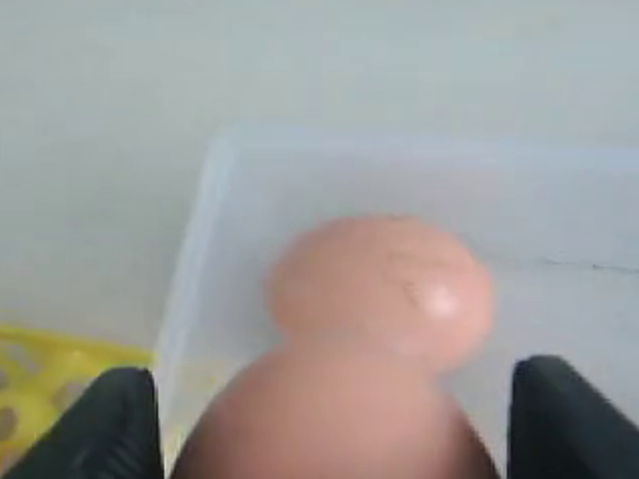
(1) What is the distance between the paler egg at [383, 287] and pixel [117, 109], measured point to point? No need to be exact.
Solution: 14 centimetres
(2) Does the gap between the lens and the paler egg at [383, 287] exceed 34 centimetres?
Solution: No
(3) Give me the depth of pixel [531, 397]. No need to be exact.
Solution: 11 centimetres
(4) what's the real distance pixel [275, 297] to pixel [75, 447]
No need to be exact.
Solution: 14 centimetres
